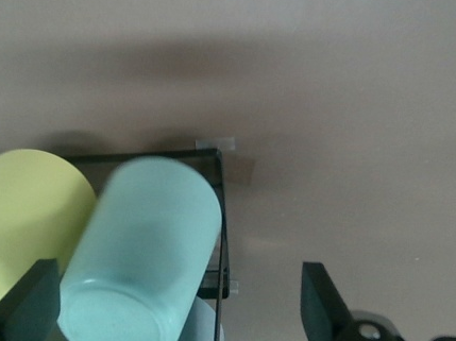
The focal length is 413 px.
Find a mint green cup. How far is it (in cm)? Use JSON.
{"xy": [145, 260], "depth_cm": 17.6}
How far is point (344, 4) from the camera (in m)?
0.288
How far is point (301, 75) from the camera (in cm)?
30.3
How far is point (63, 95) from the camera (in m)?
0.315
